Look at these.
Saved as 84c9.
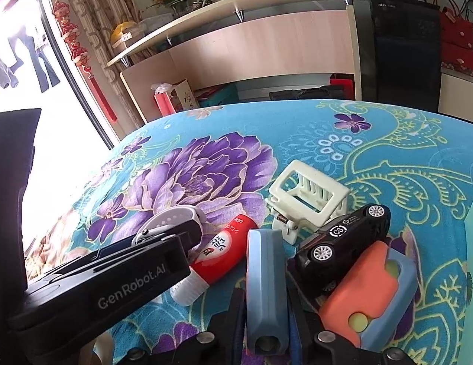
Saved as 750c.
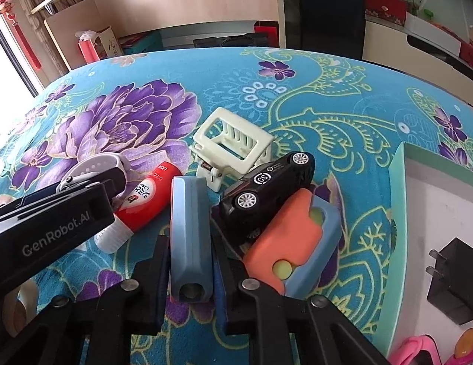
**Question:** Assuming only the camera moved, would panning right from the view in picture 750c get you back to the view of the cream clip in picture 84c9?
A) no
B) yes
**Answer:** A

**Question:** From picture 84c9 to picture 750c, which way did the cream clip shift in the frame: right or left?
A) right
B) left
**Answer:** B

